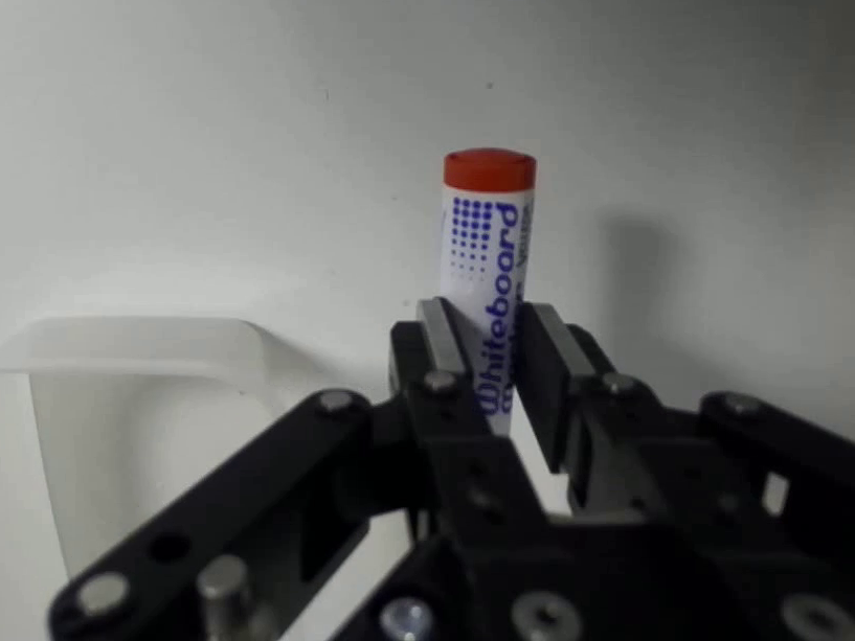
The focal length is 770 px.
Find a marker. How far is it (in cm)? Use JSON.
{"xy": [489, 174], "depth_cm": 15.8}
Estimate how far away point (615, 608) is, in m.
0.08
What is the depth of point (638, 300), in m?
0.26
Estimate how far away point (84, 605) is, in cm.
8.2
